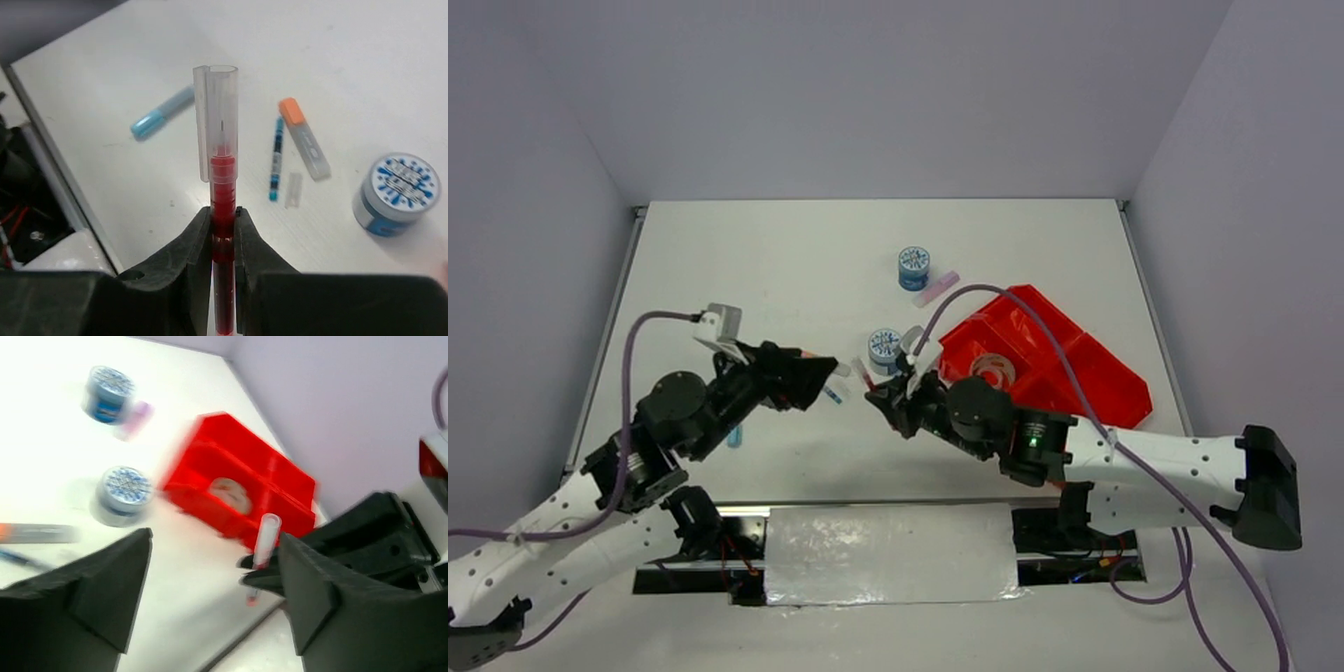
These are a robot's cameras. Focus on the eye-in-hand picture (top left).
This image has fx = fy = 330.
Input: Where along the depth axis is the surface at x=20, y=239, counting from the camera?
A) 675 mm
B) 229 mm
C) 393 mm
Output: C) 393 mm
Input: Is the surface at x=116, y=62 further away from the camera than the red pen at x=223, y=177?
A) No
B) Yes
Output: B) Yes
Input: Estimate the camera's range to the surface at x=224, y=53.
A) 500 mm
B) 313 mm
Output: A) 500 mm
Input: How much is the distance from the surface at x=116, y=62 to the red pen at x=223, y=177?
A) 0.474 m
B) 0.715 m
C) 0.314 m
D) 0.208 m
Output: A) 0.474 m
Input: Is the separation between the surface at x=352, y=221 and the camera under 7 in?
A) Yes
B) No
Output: B) No
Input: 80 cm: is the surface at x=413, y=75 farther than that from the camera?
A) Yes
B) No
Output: B) No
